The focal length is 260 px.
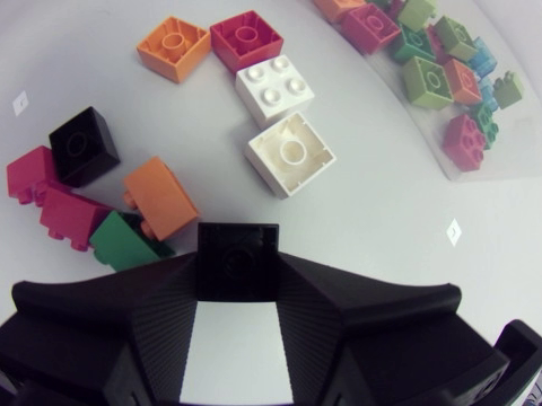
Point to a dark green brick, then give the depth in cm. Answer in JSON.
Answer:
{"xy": [125, 239], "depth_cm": 9.4}

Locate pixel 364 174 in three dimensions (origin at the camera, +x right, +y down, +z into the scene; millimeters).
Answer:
(57, -17, 150)

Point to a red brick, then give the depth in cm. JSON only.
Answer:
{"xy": [247, 41], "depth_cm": 12.4}

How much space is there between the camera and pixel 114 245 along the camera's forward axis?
9.2 cm

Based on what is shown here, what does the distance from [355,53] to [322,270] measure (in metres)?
0.163

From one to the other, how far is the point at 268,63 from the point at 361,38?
0.262ft

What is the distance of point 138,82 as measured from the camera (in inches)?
5.17

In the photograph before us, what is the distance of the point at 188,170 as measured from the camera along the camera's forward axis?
5.19 inches

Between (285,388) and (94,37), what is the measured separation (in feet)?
0.909

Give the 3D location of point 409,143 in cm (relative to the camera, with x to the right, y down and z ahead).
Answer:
(9.9, -4.0, 16.0)

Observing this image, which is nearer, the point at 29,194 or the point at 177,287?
the point at 177,287

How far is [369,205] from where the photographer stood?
0.487 ft

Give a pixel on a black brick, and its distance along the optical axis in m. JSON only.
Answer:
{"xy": [236, 248], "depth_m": 0.094}

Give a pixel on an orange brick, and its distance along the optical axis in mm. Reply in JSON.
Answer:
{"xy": [160, 194], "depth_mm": 98}

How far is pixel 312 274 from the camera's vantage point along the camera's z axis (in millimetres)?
70

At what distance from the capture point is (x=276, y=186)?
0.407 feet

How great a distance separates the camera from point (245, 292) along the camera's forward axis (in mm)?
97

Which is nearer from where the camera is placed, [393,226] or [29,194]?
[29,194]

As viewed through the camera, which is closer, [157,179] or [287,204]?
[157,179]

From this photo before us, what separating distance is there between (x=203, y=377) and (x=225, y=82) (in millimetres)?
176

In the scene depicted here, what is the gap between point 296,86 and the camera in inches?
5.00
